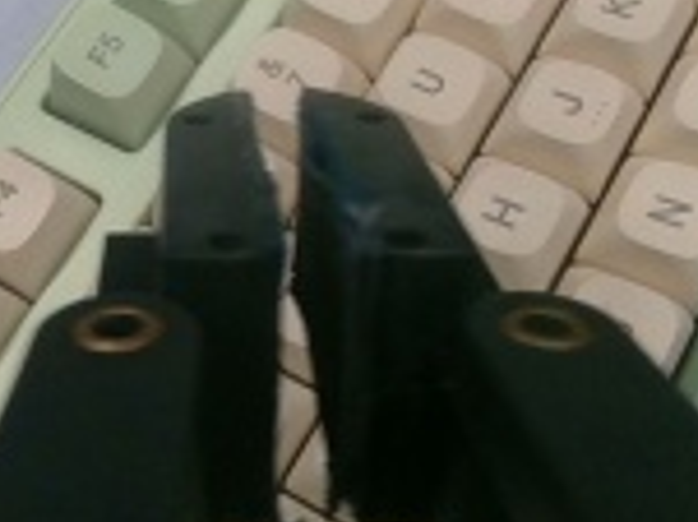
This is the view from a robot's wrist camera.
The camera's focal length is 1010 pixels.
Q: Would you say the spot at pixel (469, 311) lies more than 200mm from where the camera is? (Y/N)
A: N
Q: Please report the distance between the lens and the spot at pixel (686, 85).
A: 146mm
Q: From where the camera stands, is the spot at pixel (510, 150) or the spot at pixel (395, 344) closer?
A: the spot at pixel (395, 344)
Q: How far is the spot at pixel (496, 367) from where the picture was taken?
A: 76mm
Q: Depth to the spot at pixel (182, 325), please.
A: 78mm
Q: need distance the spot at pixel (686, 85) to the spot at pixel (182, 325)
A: 95mm
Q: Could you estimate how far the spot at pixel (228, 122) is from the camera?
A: 107mm
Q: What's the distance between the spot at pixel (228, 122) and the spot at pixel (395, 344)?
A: 35mm
